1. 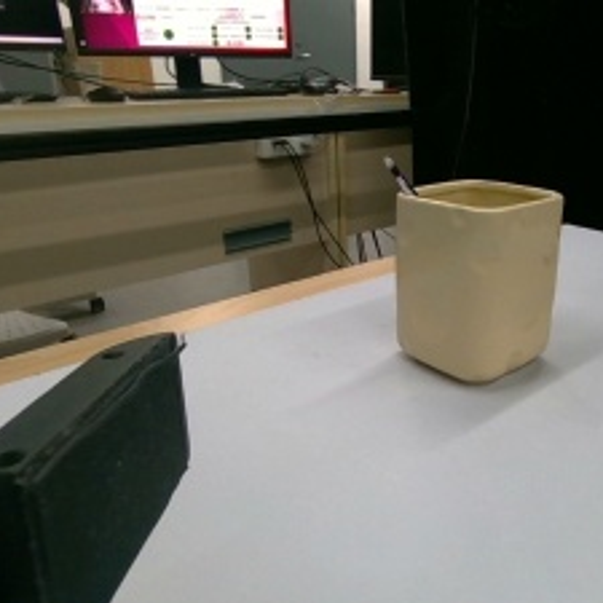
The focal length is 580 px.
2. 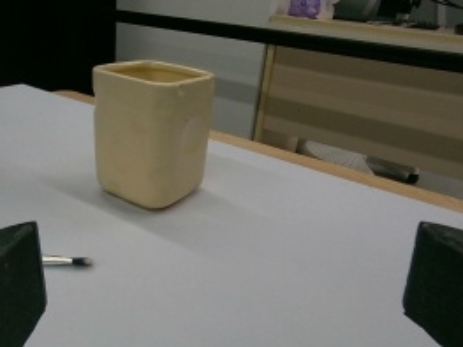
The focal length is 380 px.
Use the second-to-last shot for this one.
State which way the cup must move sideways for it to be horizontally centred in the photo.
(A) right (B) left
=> B
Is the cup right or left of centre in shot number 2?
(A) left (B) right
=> A
